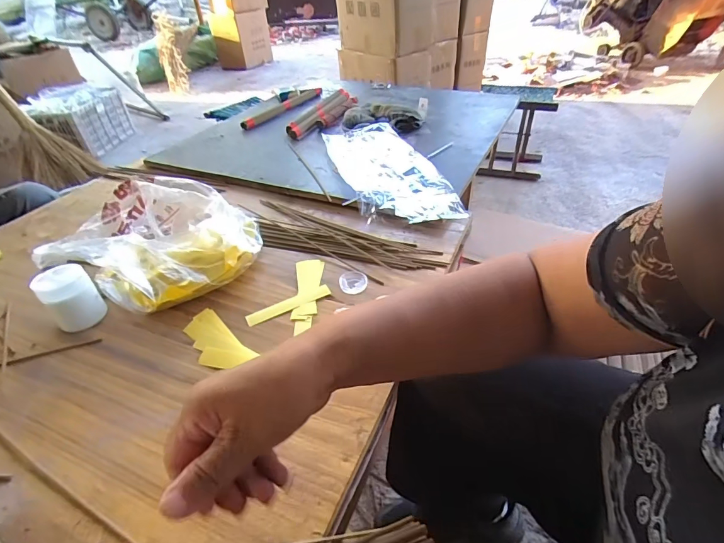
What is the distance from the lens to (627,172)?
1590mm

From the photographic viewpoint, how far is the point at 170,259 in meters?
0.486

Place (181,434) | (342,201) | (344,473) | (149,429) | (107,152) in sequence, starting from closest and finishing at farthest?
(181,434)
(344,473)
(149,429)
(342,201)
(107,152)

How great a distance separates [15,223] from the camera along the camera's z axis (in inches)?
27.47

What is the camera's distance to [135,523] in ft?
1.033

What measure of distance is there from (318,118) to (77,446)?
809mm

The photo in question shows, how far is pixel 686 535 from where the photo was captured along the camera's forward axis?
0.170 metres

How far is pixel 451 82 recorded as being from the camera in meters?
2.022

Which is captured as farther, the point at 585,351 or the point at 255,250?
the point at 255,250

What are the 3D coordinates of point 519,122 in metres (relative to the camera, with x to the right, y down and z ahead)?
(0.641, -0.608, 1.585)

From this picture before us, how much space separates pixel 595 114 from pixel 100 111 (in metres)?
2.676

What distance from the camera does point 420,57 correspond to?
5.909 ft

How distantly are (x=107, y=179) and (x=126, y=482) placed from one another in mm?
692

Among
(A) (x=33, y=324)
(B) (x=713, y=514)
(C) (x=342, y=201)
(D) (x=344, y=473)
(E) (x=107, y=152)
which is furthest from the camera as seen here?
(E) (x=107, y=152)

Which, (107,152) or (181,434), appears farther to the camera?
(107,152)

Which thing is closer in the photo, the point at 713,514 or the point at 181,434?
the point at 713,514

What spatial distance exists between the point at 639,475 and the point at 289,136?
87.9cm

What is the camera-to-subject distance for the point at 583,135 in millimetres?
1916

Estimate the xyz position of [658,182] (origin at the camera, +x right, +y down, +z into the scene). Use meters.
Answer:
(1.189, -0.354, 1.555)

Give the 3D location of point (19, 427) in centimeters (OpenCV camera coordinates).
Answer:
(-34.3, 15.6, 38.8)

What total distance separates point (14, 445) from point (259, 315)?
26.1 cm

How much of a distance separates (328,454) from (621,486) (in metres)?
0.226

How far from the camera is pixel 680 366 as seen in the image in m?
0.228
